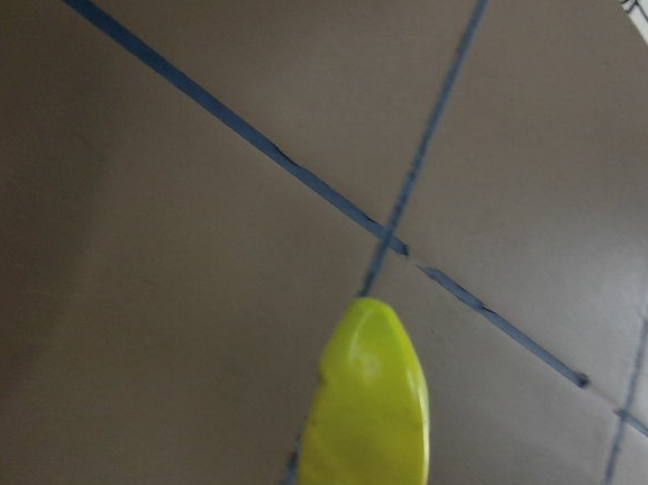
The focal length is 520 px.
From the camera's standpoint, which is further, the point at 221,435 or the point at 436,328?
the point at 436,328

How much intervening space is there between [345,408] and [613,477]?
2.226 ft

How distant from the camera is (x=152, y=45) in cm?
31.9

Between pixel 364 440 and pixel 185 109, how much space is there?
269mm

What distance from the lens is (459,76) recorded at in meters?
0.490

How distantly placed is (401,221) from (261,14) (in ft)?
0.649

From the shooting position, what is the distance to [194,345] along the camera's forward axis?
13.86 inches

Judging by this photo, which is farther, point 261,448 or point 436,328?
point 436,328

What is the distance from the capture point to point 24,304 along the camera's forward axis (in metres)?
0.286

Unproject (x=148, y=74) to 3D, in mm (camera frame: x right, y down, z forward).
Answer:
(-108, -103, 319)

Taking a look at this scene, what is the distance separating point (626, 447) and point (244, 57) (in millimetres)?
655

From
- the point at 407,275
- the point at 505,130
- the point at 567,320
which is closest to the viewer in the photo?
the point at 407,275

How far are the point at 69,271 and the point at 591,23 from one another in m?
0.622

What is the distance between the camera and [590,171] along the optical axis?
0.631 m

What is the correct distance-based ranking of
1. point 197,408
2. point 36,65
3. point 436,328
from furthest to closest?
point 436,328
point 197,408
point 36,65

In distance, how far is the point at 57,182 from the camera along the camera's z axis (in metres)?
0.292

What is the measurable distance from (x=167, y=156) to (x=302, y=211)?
0.367 feet

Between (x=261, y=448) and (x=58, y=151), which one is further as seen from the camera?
(x=261, y=448)

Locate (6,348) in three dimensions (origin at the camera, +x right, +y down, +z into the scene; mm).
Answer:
(-175, 58, 282)

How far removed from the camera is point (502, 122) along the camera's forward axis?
533 mm

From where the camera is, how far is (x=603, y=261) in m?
0.646

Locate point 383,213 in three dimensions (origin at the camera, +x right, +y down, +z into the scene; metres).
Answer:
(0.051, -0.025, 0.450)

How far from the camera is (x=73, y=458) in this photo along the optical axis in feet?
1.008
